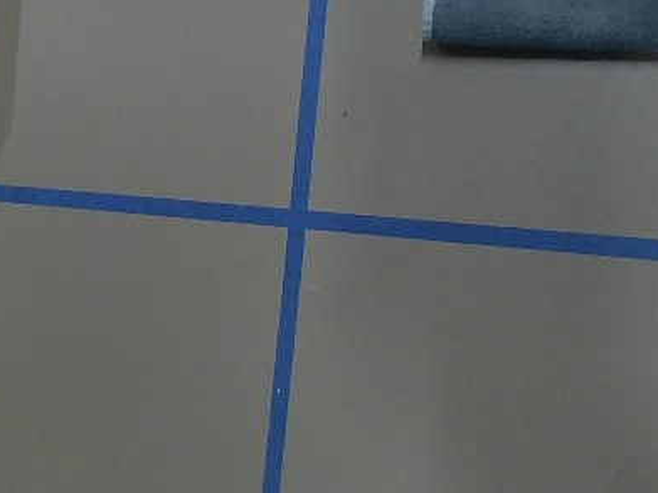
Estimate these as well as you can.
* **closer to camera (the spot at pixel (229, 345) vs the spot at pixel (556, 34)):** The spot at pixel (556, 34).
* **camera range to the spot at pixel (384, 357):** 40.3 cm.
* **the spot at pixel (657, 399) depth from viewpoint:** 36.1 cm.
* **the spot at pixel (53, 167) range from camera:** 46.6 cm.
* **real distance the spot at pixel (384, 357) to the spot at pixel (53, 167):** 22.5 cm.
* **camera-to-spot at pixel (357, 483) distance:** 40.7 cm.
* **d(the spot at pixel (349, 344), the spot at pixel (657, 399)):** 15.6 cm.
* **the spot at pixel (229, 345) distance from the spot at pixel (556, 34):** 23.5 cm.
